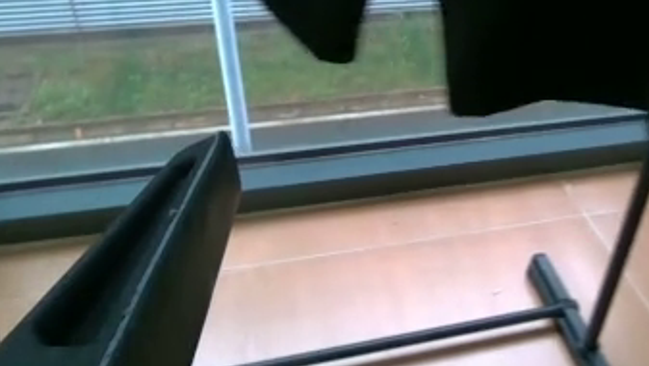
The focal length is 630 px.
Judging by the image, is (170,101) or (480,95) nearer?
(480,95)

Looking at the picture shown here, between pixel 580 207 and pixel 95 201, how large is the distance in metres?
0.943

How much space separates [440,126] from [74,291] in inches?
47.29

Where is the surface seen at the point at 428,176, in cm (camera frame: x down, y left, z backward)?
(-1.4, -21.6, -128.1)

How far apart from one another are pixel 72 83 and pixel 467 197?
2.498 ft

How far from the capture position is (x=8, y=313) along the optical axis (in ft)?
3.709

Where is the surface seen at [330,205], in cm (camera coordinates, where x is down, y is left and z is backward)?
(4.4, -1.7, -127.3)

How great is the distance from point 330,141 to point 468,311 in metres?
0.457

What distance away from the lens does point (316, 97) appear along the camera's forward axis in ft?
4.056

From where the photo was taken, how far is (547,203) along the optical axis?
1259 mm

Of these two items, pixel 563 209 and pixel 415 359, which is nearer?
pixel 415 359

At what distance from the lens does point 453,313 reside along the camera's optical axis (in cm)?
104.8

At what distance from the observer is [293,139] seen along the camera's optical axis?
4.217 ft

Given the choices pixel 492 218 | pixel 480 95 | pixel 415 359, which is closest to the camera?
pixel 480 95

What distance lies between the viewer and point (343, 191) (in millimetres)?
1268

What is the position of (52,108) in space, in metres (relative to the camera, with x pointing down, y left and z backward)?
(-0.130, 0.468, -1.195)

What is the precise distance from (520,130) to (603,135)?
0.615 feet

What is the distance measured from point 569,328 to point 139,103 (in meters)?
0.850

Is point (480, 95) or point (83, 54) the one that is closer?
point (480, 95)

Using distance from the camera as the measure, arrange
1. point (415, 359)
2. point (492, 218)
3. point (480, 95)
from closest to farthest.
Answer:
point (480, 95)
point (415, 359)
point (492, 218)

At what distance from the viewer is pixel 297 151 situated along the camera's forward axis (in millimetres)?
1295

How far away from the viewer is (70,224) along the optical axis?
1.231 metres

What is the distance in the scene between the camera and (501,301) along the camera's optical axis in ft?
3.482
